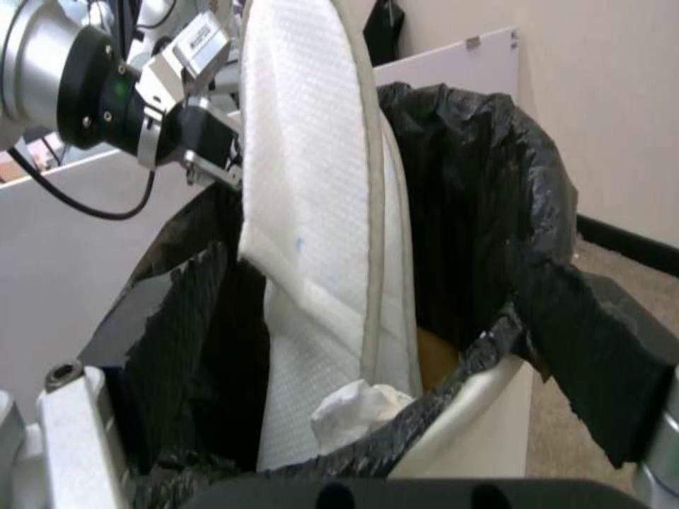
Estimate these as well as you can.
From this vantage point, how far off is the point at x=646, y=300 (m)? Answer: 0.737 m
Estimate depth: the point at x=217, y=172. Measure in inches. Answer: 10.7 in
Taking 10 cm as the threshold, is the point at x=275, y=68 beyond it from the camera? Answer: Yep
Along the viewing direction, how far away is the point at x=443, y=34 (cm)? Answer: 118.8 cm
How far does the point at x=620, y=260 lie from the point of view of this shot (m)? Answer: 0.840 m
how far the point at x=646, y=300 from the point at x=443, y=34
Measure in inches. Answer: 33.4 in
